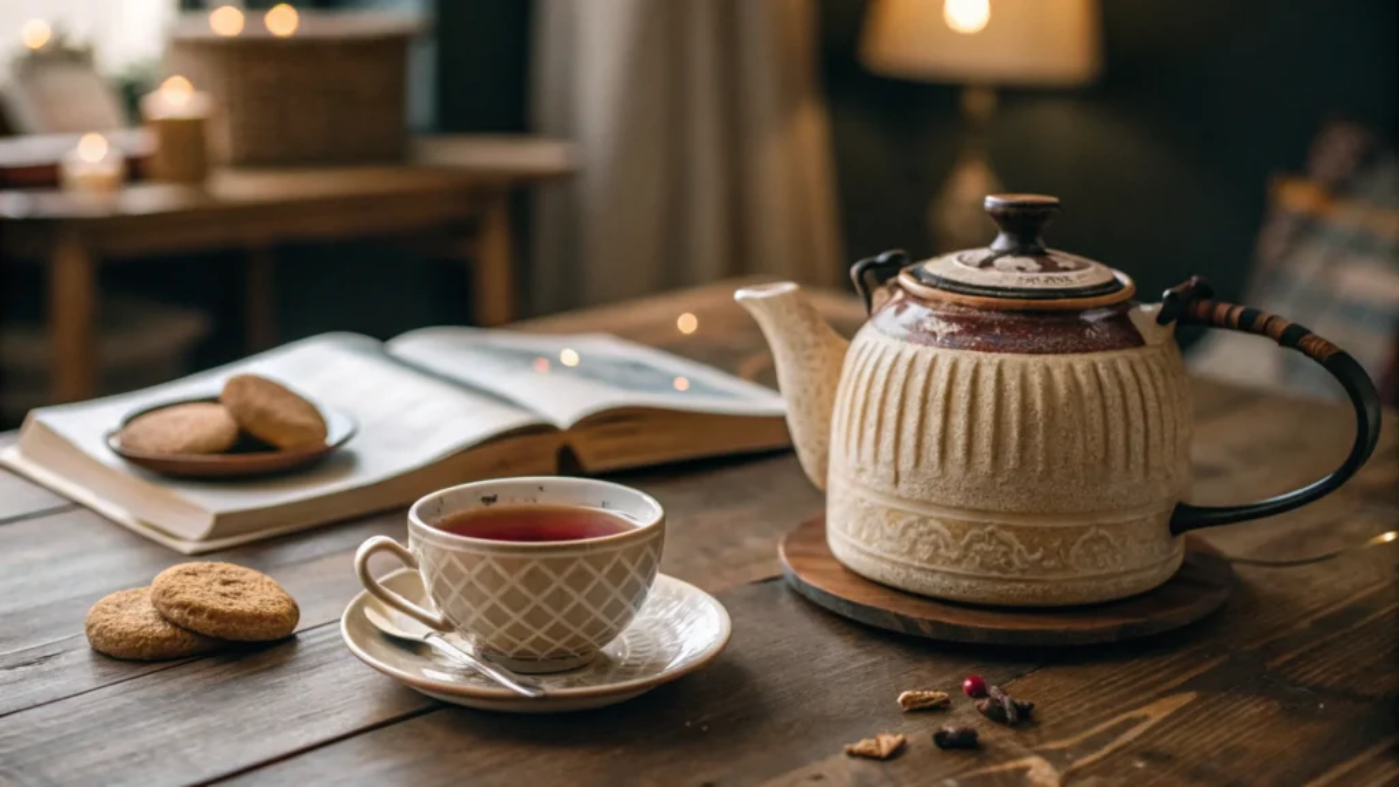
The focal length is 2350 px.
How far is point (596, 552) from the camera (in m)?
0.832
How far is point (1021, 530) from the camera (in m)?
0.901
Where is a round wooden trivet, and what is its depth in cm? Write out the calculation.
Pixel: (1006, 620)
Endpoints: (788, 578), (1216, 608)
Apparent size = √((1216 - 788)² + (608 - 578)²) = 429 px
Actual size ≈ 16.8 cm
Depth = focal length · actual size / apparent size = 2350 · 16.8 / 429 = 92.0 cm
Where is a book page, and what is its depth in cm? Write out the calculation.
Pixel: (325, 380)
Endpoints: (36, 417), (538, 417)
Apparent size = 538 - 36 = 502 px
Actual size ≈ 24.4 cm
Depth = focal length · actual size / apparent size = 2350 · 24.4 / 502 = 114.2 cm
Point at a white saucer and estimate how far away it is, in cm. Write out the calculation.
Pixel: (597, 683)
Endpoints: (359, 659), (726, 641)
Apparent size = √((726 - 359)² + (659 - 641)²) = 367 px
Actual size ≈ 13.5 cm
Depth = focal length · actual size / apparent size = 2350 · 13.5 / 367 = 86.4 cm
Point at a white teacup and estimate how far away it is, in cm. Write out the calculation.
Pixel: (526, 573)
Endpoints: (358, 573), (655, 570)
Apparent size = √((655 - 358)² + (573 - 570)²) = 297 px
Actual size ≈ 10.6 cm
Depth = focal length · actual size / apparent size = 2350 · 10.6 / 297 = 83.9 cm
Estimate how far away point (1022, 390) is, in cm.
89.4
